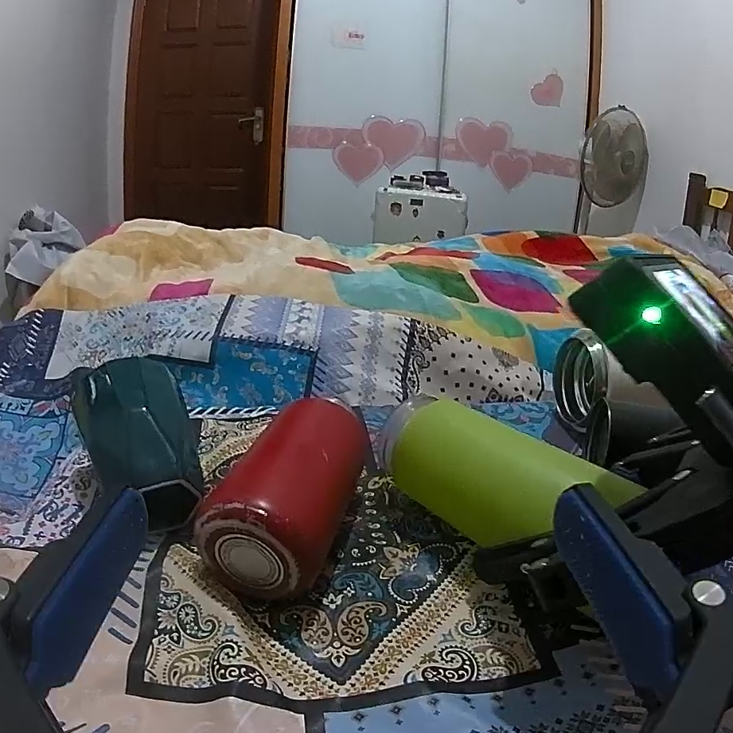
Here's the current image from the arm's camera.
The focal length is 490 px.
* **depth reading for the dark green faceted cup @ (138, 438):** 23.6 cm
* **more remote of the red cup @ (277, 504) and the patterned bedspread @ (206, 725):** the red cup
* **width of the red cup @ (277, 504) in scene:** 5.8 cm
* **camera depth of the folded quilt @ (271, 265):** 70.7 cm
